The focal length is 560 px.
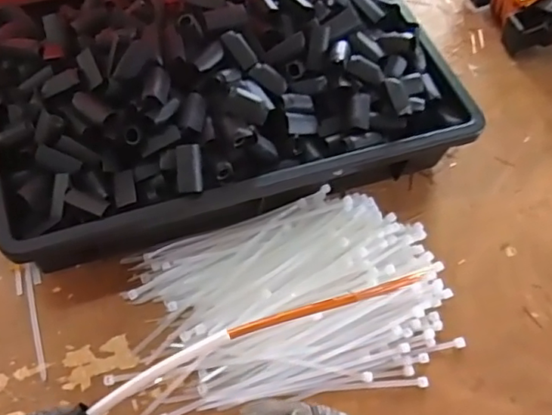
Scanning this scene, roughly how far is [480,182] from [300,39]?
199 millimetres

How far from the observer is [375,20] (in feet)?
1.559

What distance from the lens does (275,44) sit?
1.460 feet

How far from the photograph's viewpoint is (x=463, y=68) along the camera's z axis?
56.8 centimetres

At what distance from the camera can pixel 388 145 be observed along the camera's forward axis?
1.430ft

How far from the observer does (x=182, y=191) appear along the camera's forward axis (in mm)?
380

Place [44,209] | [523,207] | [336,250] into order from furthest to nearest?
[523,207] → [336,250] → [44,209]

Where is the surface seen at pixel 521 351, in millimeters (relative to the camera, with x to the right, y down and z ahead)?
(177, 106, 421)

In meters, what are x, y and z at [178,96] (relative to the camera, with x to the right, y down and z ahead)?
(-0.072, -0.080, 0.409)

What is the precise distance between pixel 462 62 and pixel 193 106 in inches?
11.79

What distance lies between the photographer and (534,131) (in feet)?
1.746

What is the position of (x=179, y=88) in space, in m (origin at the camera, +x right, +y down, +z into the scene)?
(-0.072, -0.087, 0.411)

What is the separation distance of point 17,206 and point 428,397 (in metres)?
0.315

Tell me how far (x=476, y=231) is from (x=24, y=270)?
14.08 inches

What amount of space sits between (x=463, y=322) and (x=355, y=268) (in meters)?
0.092

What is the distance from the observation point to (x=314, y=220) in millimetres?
431

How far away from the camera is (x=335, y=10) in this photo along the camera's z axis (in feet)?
1.526

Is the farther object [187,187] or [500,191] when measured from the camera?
[500,191]

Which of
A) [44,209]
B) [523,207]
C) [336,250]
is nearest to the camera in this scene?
[44,209]

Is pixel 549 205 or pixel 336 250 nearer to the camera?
pixel 336 250

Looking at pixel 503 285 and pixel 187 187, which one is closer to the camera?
pixel 187 187

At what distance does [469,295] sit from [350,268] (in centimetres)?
9.9

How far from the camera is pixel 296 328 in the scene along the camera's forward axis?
396 millimetres
